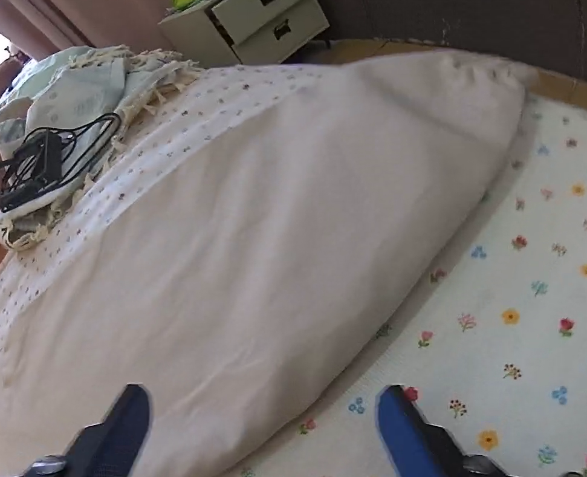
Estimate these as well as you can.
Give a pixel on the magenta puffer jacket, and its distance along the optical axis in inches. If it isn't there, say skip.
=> skip
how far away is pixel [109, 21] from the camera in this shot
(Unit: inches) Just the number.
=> 41.4
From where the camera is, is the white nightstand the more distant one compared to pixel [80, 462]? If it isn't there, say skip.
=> yes
